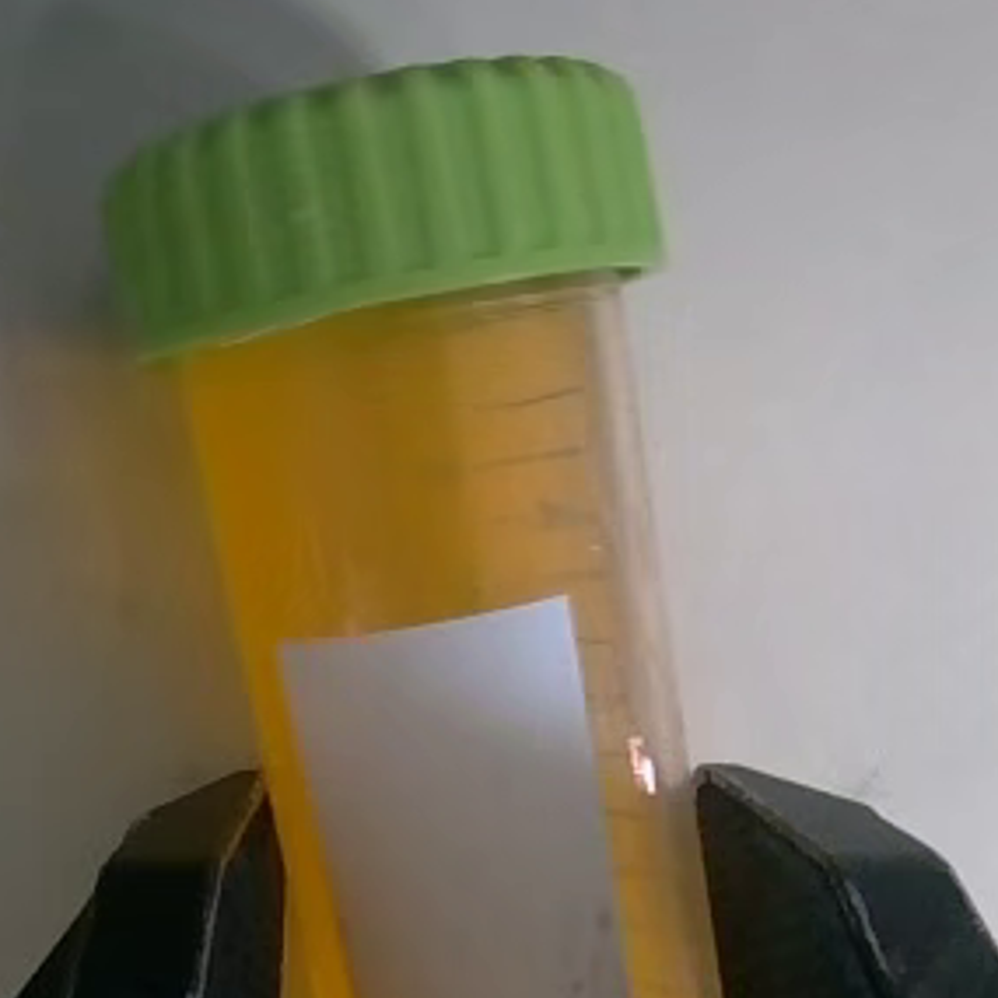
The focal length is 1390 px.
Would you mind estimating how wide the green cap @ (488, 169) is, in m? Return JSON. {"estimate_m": 0.013}
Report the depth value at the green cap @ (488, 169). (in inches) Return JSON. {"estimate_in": 3.2}
